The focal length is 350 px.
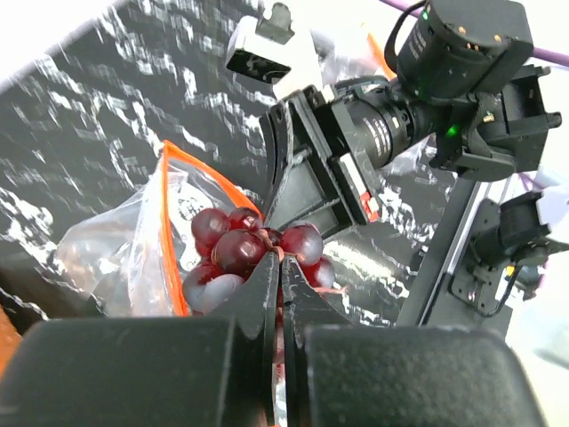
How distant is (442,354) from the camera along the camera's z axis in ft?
0.109

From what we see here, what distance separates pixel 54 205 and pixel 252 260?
455mm

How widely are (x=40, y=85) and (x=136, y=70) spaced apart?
0.147 meters

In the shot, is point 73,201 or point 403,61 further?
point 73,201

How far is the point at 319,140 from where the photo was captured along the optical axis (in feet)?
0.758

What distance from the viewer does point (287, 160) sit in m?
0.228

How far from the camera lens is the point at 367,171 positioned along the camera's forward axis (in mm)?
231

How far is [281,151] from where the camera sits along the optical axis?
0.777 feet

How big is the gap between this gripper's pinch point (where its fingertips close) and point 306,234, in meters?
0.020

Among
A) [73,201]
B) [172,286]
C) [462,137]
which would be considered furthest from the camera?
[73,201]

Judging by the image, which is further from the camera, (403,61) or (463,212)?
(463,212)

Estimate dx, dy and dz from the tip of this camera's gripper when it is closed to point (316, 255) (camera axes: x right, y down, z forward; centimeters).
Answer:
(1.7, -0.1, 1.4)

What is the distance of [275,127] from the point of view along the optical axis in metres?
0.244

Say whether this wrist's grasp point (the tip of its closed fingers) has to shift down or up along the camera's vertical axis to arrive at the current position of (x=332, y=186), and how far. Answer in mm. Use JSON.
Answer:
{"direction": "up", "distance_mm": 40}

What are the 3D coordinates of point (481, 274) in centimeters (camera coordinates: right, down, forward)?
(30.8, 9.1, 54.1)

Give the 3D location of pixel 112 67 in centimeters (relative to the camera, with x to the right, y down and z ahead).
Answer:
(-29.3, -25.3, 58.0)

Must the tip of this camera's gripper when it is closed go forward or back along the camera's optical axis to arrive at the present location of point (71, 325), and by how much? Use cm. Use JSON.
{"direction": "back", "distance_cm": 11.5}

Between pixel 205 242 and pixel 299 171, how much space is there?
3.93 inches

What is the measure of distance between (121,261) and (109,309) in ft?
0.209

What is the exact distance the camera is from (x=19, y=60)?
53.8 centimetres

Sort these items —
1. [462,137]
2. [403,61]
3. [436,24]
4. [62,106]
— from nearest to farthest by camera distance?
[436,24] < [403,61] < [462,137] < [62,106]

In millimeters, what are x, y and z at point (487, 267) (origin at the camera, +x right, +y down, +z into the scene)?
(319, 80, 544)

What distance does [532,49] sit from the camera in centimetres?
20.7

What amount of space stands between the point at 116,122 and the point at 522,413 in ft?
2.007

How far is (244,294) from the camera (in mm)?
97

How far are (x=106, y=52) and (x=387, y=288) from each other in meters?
0.608

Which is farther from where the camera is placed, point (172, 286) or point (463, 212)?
point (463, 212)
